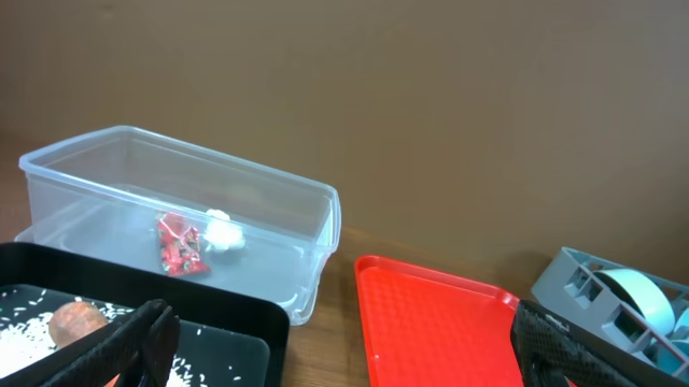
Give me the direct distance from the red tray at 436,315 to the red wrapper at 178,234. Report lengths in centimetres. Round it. Best guess: 35 centimetres.
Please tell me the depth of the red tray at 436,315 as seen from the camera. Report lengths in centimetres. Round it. 48 centimetres, roughly.
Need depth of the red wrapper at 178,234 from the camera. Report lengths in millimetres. It's about 344 millimetres away.
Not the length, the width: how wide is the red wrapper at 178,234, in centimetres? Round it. Roughly 4 centimetres.
